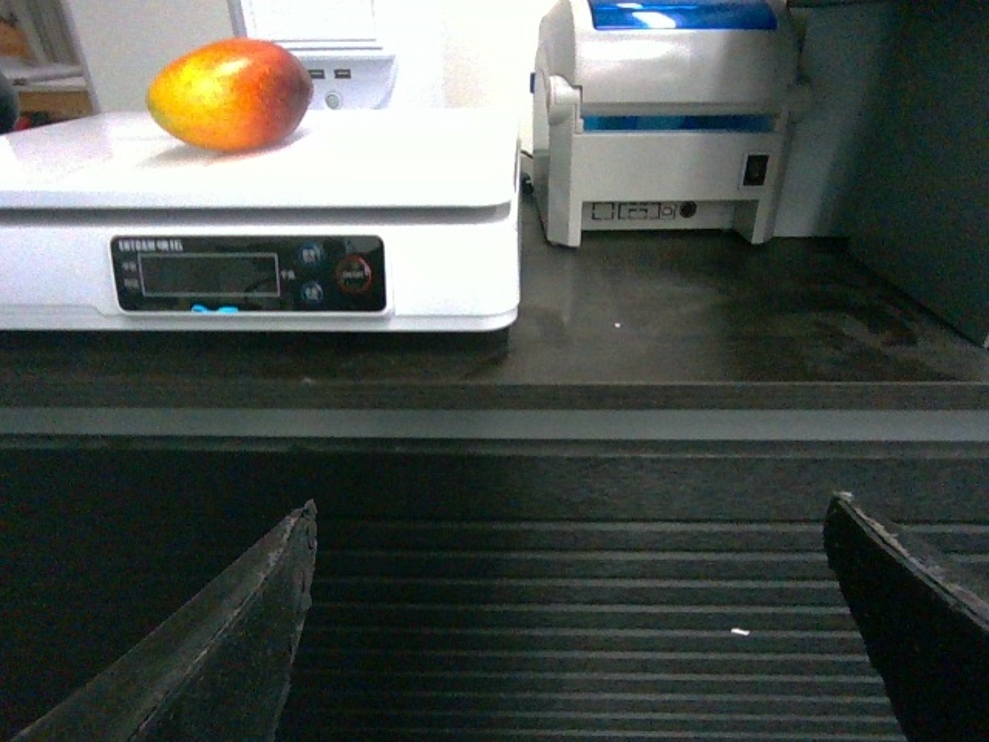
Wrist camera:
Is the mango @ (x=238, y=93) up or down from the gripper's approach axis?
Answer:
up
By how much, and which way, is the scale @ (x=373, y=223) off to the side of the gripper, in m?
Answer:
0.075 left
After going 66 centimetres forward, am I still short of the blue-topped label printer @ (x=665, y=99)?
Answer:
No.
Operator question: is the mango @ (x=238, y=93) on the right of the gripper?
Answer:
No.
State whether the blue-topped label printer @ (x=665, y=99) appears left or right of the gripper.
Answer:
right
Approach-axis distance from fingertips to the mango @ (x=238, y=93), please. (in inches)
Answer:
11.3
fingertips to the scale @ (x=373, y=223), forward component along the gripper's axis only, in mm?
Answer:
214
